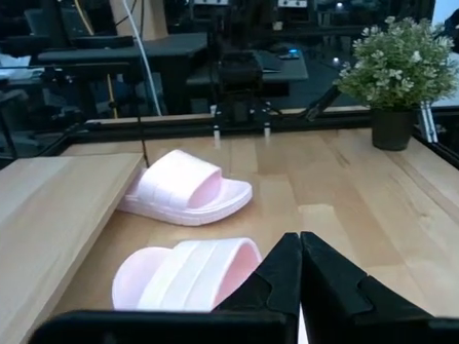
How wide does the hand have to open to take the slide itself located at (x=180, y=194) in centimetres?
Answer: 9.3 cm
Next: overall length of the slide itself located at (x=180, y=194). Give it in centimetres.
Answer: 13.9 cm
How far into the scene is the slide itself located at (x=180, y=194), counting from the camera in centimetres?
Answer: 41.6 cm
